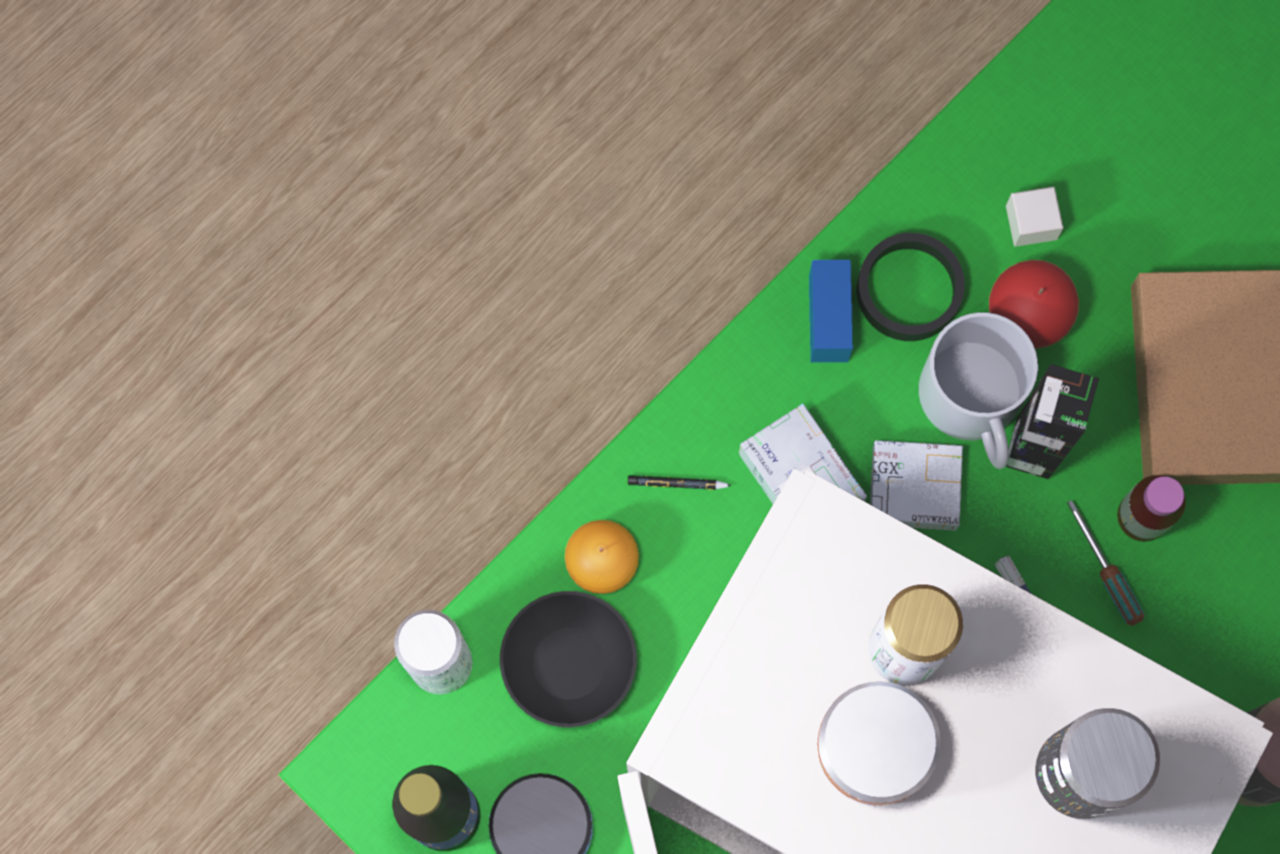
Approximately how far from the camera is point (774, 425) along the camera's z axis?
82.87 inches

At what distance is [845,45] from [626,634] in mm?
1187

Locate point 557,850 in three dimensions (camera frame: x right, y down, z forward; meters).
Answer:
(-0.067, 0.346, 2.035)

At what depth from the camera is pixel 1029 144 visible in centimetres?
220.3

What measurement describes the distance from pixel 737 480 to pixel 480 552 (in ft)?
2.69

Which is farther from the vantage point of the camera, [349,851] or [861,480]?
[349,851]

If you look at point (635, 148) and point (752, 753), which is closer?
point (752, 753)

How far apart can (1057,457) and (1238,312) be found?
0.22 meters

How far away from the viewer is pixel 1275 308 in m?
2.12

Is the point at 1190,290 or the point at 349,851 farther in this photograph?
the point at 349,851

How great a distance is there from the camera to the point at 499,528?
9.557ft

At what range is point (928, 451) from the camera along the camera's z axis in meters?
2.12

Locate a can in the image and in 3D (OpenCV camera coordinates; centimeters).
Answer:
(878, 743), at (16.6, 22.1, 173.4)

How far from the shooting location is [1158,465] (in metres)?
2.10

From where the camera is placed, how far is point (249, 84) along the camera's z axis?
9.962ft

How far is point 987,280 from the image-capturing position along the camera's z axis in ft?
7.14

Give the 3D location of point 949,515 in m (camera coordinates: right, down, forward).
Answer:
(0.262, 0.075, 2.103)

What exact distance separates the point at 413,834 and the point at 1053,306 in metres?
0.69
